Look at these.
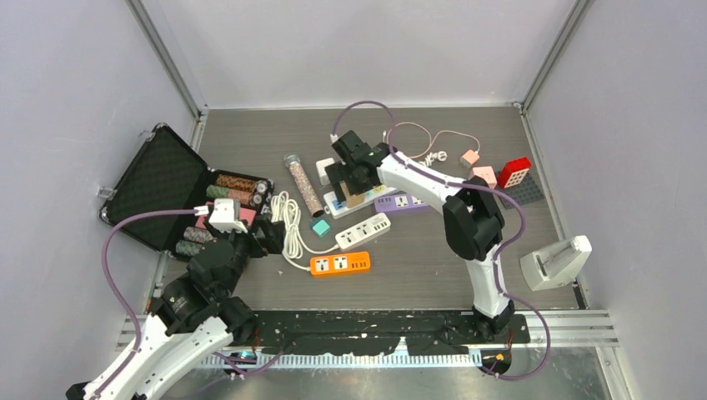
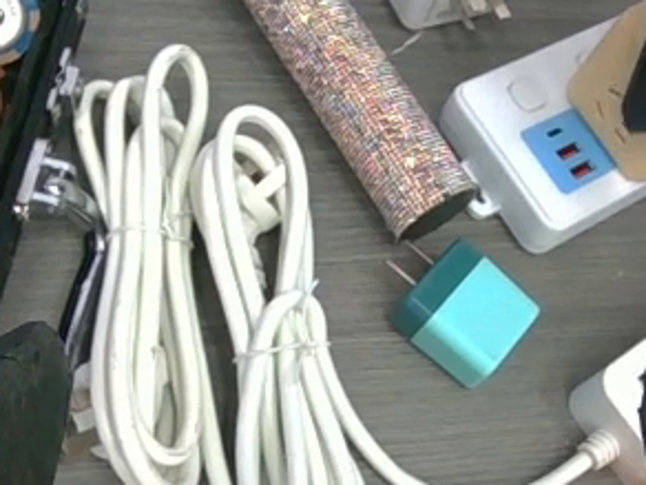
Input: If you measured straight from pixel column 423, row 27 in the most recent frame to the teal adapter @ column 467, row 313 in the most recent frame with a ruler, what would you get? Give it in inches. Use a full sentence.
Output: The actual distance between pixel column 423, row 27 in the most recent frame and the teal adapter @ column 467, row 313 in the most recent frame is close to 6.0 inches.
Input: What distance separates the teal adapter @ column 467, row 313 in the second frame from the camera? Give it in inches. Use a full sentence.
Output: From the lens, the teal adapter @ column 467, row 313 in the second frame is about 14.5 inches away.
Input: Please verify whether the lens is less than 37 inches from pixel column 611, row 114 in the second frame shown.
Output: yes
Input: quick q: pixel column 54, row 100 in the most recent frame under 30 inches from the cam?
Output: yes
